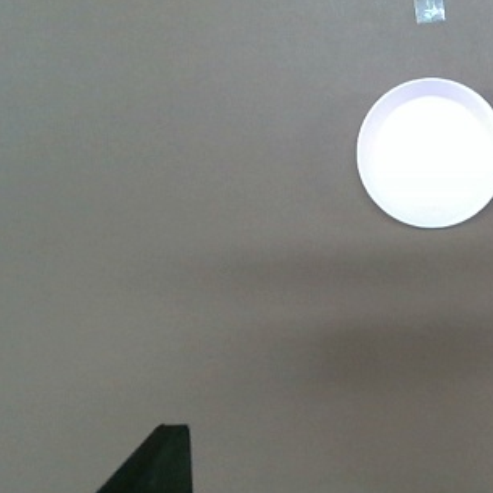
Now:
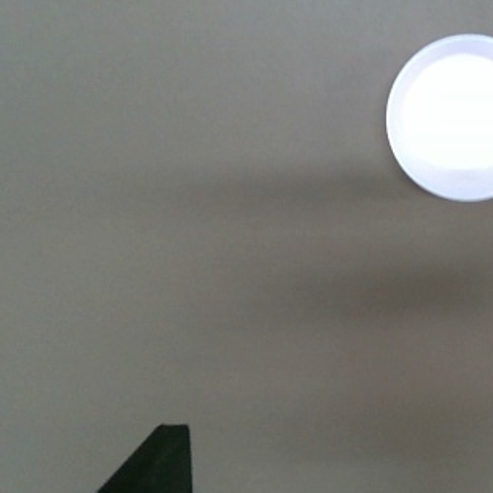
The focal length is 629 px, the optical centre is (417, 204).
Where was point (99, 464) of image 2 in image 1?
[89, 488]
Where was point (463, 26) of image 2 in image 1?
[428, 72]
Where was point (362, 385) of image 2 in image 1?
[341, 409]
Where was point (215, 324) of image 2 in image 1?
[202, 349]
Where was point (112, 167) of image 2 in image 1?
[111, 201]
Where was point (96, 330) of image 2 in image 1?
[91, 355]
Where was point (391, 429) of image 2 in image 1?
[369, 453]
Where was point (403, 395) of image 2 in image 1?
[379, 419]
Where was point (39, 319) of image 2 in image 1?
[40, 344]
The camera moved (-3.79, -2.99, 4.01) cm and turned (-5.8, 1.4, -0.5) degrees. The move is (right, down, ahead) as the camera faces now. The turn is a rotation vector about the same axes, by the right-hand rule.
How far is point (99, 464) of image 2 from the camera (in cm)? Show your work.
Match in image 1: (89, 488)
Lens distortion: small
Corrected for the turn = (89, 488) rotated by (5.8, -1.4, 0.5) degrees = (80, 415)
Disparity in y = 415 − 464 = -49 px
Pixels from centre = 415 − 204 = 211 px
Depth = (focal length × move down − pixels from centre × move ahead) ÷ disparity = (629 × (-2.99) − 211 × 4.01) ÷ (-49) = (-1880.71 − 846.11) ÷ (-49) = -2726.82 ÷ (-49) = 55.6 cm
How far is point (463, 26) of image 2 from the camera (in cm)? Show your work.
Match in image 1: (428, 72)
Lens distortion: small
Corrected for the turn = (428, 72) rotated by (5.8, -1.4, 0.5) degrees = (414, 4)
Disparity in x = 414 − 463 = -49 px
Pixels from centre = 414 − 417 = -3 px
Depth = (focal length × move right − pixels from centre × move ahead) ÷ disparity = (629 × (-3.79) − (-3) × 4.01) ÷ (-49) = (-2383.91 − (-12.03)) ÷ (-49) = -2371.88 ÷ (-49) = 48.4 cm
